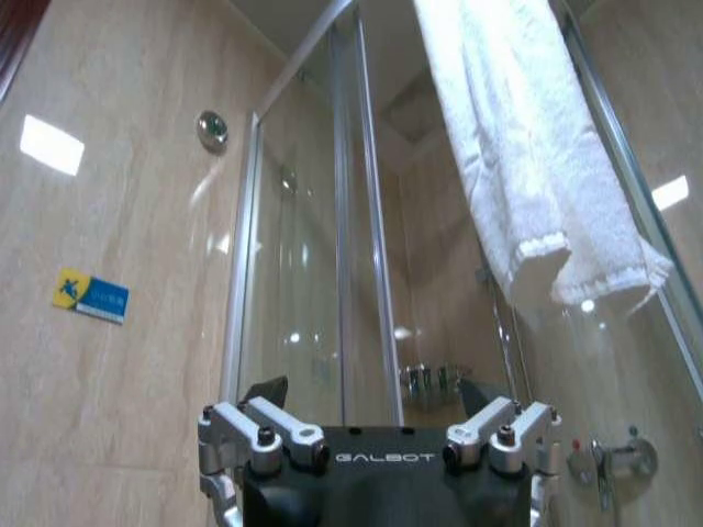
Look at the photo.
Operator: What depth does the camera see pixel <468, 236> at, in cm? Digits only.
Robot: 141.3
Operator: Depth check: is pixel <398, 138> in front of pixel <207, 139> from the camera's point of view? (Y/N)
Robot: N
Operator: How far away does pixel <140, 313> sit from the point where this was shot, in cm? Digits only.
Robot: 74.6
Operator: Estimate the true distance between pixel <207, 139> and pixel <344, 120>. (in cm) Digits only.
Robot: 46.1
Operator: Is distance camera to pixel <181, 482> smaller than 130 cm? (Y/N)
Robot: Y
